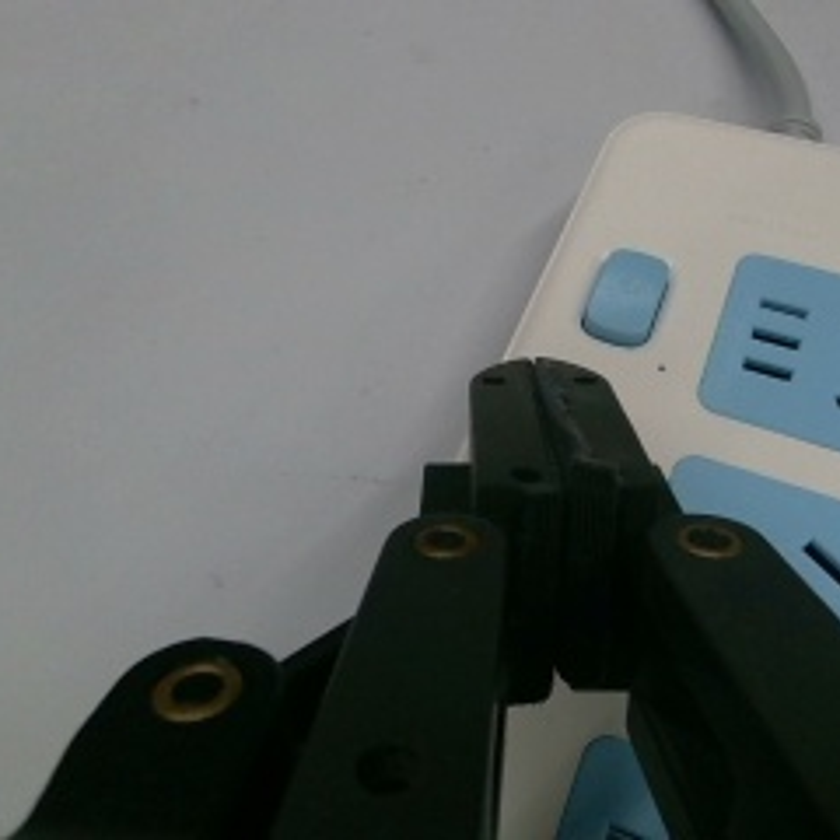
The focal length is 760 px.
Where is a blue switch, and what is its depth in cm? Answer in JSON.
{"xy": [624, 295], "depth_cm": 12.9}
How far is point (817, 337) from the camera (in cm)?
12.4
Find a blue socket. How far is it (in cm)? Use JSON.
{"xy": [838, 358], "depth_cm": 12.2}
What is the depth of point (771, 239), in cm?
13.6
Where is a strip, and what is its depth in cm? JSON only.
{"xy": [768, 194], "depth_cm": 14.1}
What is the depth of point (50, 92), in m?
0.217
